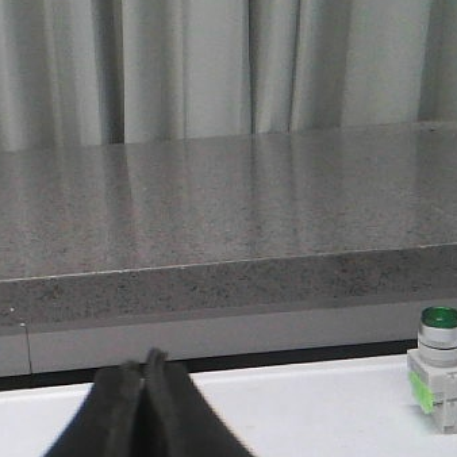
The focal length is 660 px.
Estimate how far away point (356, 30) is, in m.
1.14
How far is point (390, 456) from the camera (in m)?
0.43
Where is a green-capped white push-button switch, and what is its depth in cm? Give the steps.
Location: (440, 384)
Opposite edges: (432, 306), (450, 431)
Size in the image = sqrt((450 - 432)^2 + (431 - 306)^2) = 126 px
Real size: about 8.6 cm
Depth = focal length * real size / size in the image = 660 * 8.6 / 126 = 45.0 cm
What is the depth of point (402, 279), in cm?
53.1
